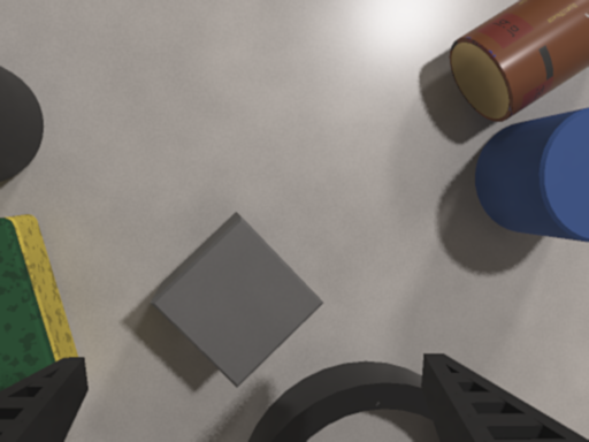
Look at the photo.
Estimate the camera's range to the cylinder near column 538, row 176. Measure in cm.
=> 17.3 centimetres
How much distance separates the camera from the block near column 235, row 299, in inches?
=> 6.6 inches
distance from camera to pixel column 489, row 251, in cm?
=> 21.9 centimetres
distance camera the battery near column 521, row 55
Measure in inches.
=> 7.1 inches
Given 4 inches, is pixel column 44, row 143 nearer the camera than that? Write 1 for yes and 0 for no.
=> 0
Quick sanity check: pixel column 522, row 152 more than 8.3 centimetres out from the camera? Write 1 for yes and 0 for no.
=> 1
